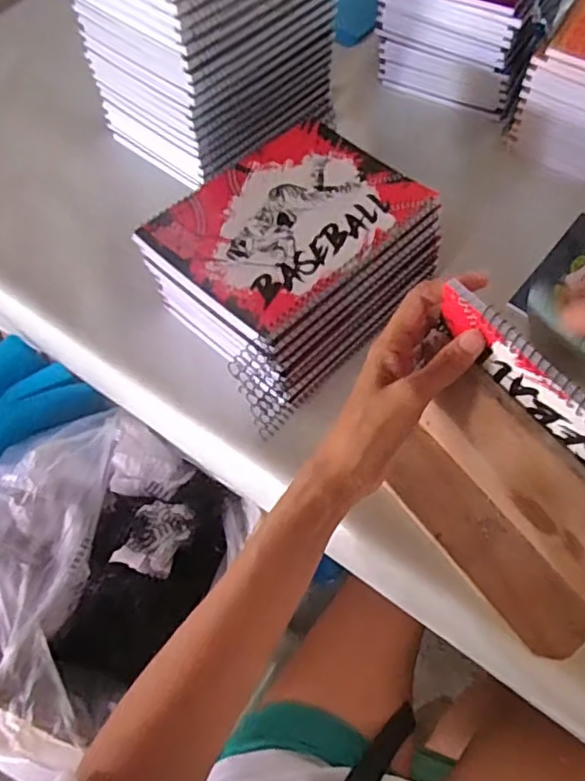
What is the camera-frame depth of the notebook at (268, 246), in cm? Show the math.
Opposite edges: (196, 302), (398, 171)
True size parallel to the image plane ≈ 19.3 cm
Size in pixels = √((398 - 196)² + (302 - 171)²) = 241 px
Focal length ≈ 600 px
Depth = focal length · true size / size in pixels = 600 · 19.3 / 241 = 48.0 cm
